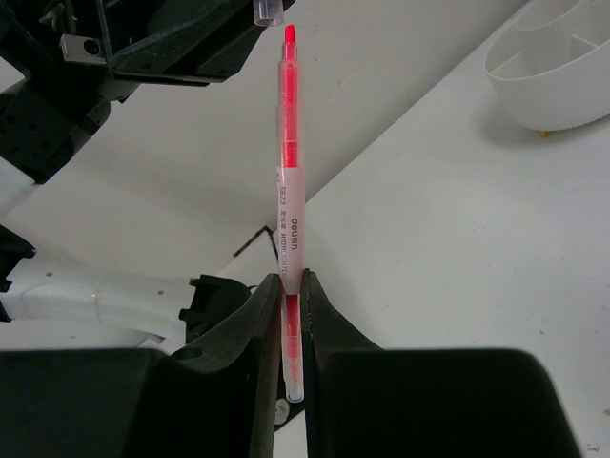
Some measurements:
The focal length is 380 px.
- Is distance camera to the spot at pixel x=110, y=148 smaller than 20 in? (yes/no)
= No
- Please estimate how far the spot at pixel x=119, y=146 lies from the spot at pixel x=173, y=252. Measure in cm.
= 22.2
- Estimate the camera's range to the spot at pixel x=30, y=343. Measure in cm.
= 76.5
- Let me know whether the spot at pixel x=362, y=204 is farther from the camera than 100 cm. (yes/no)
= No
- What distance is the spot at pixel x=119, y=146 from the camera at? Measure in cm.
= 61.6
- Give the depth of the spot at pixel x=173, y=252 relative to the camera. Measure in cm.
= 73.6
